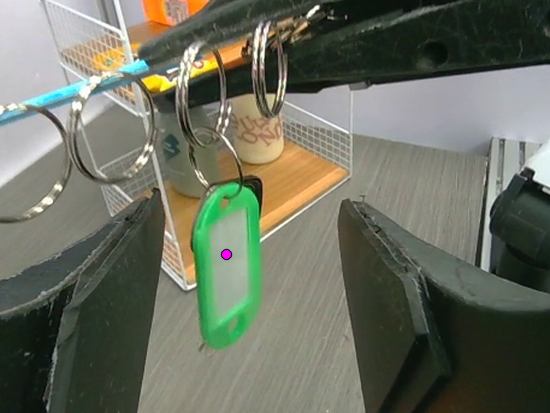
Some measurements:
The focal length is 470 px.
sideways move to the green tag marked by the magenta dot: left by 0.7 cm
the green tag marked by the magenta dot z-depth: 12.3 cm
